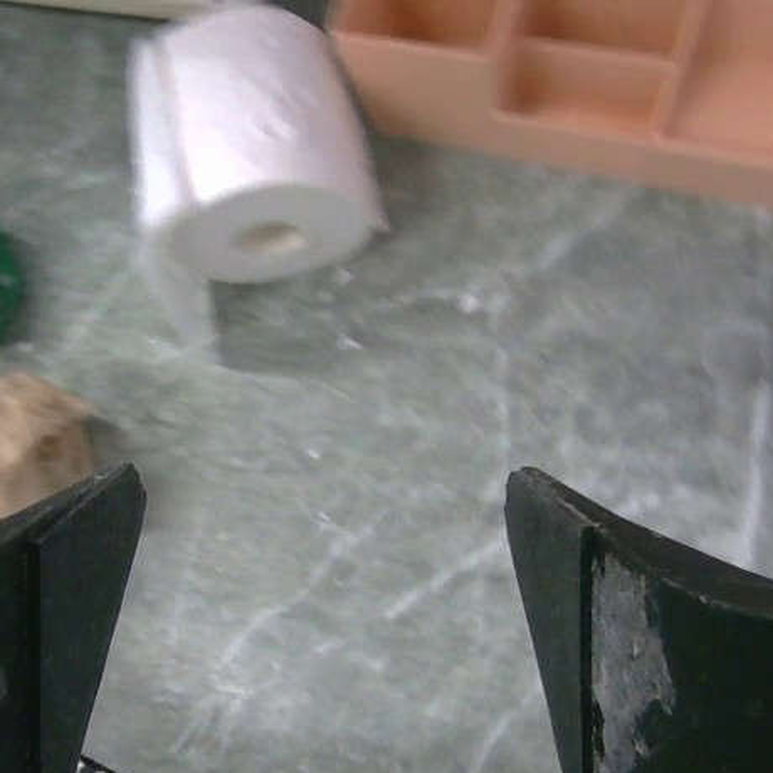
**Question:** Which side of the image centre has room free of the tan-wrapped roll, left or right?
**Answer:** right

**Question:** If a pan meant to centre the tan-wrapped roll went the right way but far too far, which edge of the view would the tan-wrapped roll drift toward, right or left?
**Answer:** right

